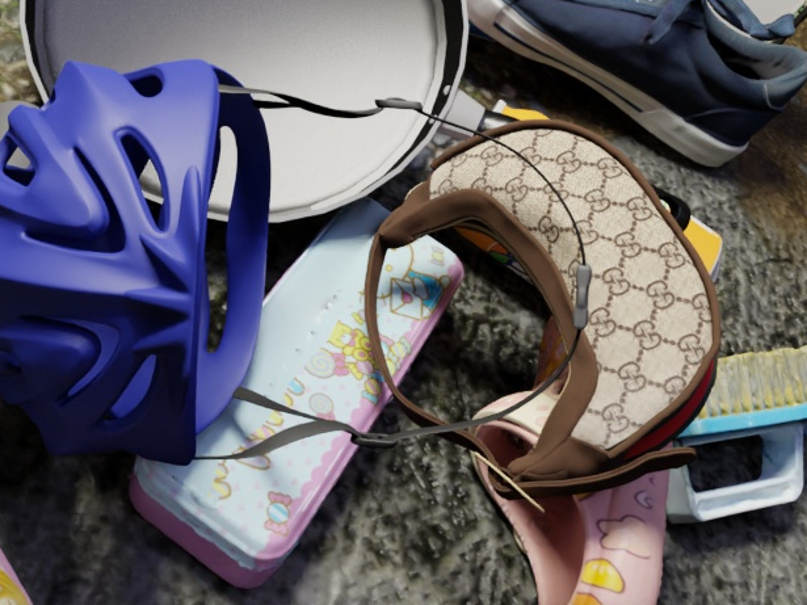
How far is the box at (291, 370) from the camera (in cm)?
55.2
